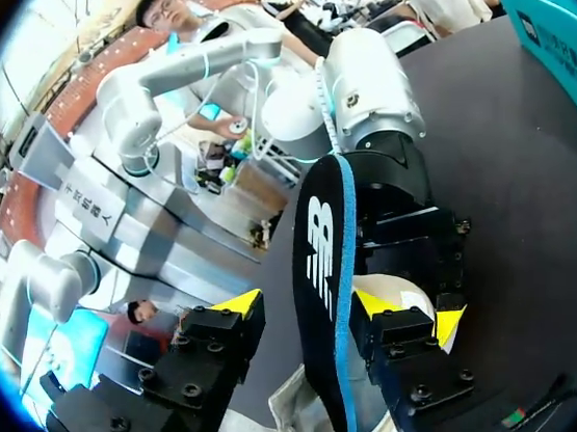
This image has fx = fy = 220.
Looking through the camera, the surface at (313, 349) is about 113 millimetres away.
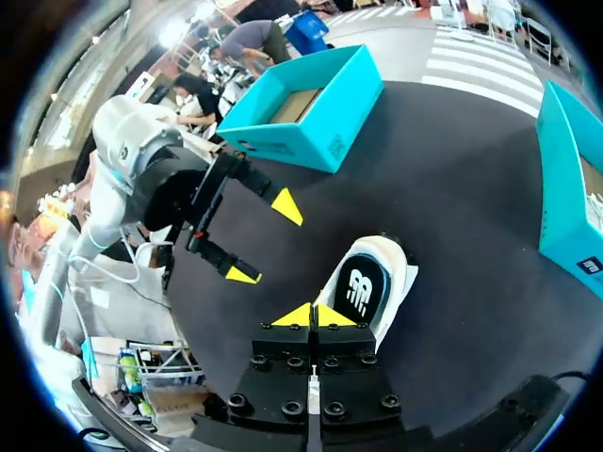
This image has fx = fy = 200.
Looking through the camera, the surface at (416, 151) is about 310 millimetres away.
